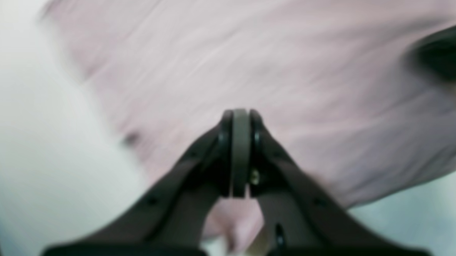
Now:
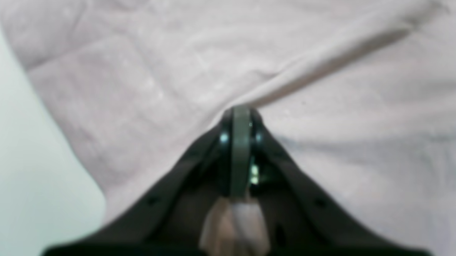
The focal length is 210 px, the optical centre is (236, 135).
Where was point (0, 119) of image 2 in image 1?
[61, 103]
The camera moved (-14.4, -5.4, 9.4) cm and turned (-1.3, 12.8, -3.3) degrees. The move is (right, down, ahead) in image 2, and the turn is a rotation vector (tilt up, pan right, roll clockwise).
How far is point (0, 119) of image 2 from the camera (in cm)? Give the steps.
Match in image 1: (61, 103)
Lens distortion: too large to triangulate
Estimated depth ~ 12.0 cm
